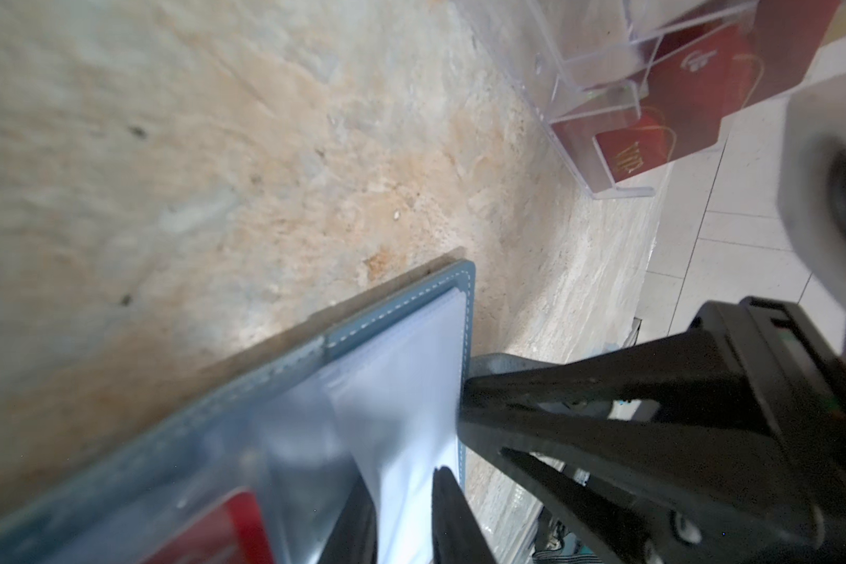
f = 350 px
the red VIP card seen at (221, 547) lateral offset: 3.3 cm left
